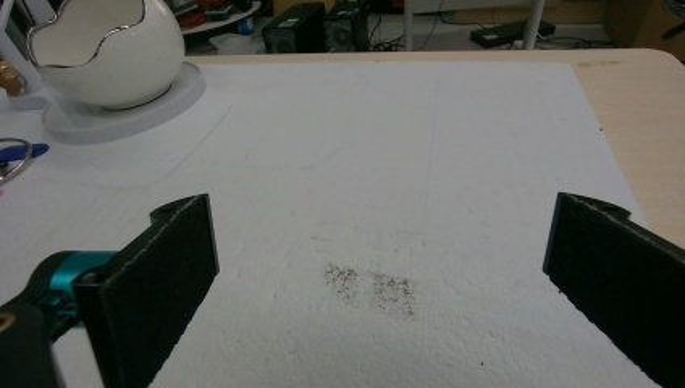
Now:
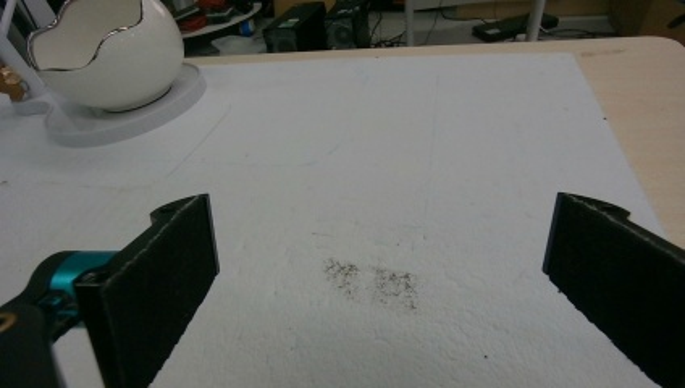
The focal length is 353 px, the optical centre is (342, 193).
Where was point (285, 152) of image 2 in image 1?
[285, 155]
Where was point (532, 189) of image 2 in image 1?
[529, 198]
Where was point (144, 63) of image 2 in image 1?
[145, 62]
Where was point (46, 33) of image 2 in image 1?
[46, 28]
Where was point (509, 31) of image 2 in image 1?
[507, 37]
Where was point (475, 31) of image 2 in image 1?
[473, 36]
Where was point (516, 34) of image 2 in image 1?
[513, 40]
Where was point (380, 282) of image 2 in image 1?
[378, 287]
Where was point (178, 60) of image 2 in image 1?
[179, 59]
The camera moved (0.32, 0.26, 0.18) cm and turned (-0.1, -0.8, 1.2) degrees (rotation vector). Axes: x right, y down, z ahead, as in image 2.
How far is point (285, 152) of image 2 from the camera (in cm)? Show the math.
Same point in image 1: (285, 155)
Lens distortion: small
Corrected for the turn = (285, 155) rotated by (0.1, 0.8, -1.2) degrees = (289, 156)
Parallax in x = 289 − 285 = 4 px, too small to triangulate
Estimated depth ≈ 28.4 cm
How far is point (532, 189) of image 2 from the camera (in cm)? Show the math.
Same point in image 1: (529, 198)
Lens distortion: small
Corrected for the turn = (529, 198) rotated by (0.1, 0.8, -1.2) degrees = (535, 193)
Parallax in y = 193 − 189 = 4 px, too small to triangulate
Estimated depth ≈ 21.8 cm
